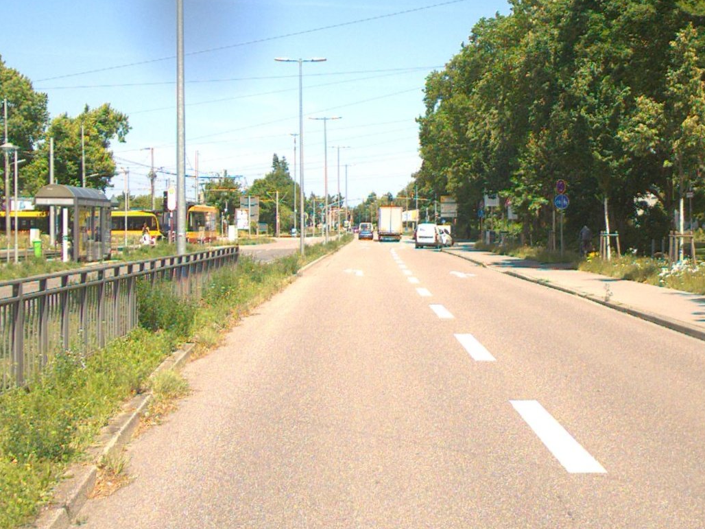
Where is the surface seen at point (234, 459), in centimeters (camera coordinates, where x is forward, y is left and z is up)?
(730, 76, -121)

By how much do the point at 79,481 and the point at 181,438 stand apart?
185cm

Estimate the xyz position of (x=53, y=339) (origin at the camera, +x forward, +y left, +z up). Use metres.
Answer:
(10.05, 2.67, -0.64)

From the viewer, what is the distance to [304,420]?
344 inches

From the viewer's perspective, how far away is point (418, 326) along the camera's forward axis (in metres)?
17.1

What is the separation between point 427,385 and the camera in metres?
10.7

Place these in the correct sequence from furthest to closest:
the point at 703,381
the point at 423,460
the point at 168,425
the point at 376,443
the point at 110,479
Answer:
1. the point at 703,381
2. the point at 168,425
3. the point at 376,443
4. the point at 423,460
5. the point at 110,479

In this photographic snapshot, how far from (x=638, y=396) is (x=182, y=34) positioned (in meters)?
12.8

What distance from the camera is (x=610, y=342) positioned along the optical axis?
14.9 metres

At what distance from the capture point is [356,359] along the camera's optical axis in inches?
501

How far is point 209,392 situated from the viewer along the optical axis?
1025 centimetres

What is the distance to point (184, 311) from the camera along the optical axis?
1366 cm

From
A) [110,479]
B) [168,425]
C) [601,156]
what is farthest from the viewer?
[601,156]

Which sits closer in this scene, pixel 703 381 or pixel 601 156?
pixel 703 381

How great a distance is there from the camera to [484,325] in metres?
17.2

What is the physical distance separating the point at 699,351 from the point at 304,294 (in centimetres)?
1196

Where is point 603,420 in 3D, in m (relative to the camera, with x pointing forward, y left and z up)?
(8.98, -2.04, -1.21)

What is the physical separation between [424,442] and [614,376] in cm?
426

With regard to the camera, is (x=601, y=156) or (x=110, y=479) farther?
(x=601, y=156)

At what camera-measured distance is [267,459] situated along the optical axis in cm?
729

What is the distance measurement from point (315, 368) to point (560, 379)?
264 centimetres

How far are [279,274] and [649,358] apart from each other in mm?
17652

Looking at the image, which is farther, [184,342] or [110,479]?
[184,342]
